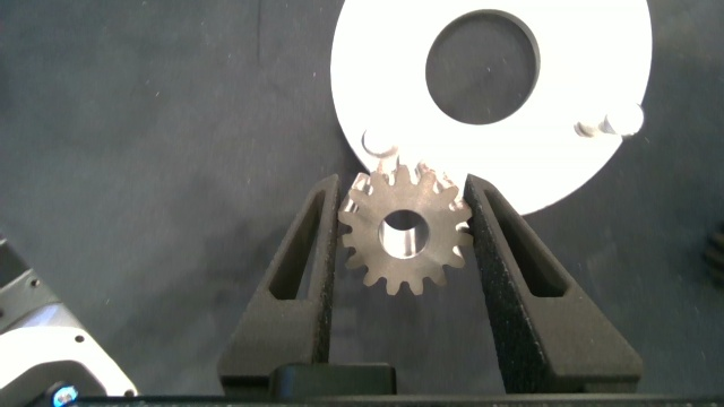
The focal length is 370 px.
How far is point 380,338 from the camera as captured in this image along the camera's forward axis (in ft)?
0.652

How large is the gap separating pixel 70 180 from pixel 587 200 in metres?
0.274

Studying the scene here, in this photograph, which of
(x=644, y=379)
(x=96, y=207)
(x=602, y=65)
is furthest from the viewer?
(x=96, y=207)

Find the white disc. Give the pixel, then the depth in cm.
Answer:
(385, 78), 16.5 cm

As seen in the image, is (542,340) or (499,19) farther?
(499,19)

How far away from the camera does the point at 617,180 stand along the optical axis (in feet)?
0.551

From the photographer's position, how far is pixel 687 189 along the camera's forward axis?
165 mm

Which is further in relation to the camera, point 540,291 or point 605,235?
point 605,235

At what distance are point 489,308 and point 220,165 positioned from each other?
15.4 cm

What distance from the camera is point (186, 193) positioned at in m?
0.198

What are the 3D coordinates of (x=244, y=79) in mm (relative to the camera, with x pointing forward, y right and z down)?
(181, -61, -62)

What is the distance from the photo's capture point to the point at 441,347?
195 mm

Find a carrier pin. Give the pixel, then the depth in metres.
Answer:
(377, 144), 0.143 metres

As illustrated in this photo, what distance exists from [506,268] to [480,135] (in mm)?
96

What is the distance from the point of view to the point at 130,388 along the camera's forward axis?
11.71 inches

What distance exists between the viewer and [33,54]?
0.194 metres

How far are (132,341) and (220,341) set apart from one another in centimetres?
5.7

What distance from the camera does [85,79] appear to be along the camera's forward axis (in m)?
0.193

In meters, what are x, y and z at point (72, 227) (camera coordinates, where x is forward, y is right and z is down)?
(0.212, -0.171, 0.014)
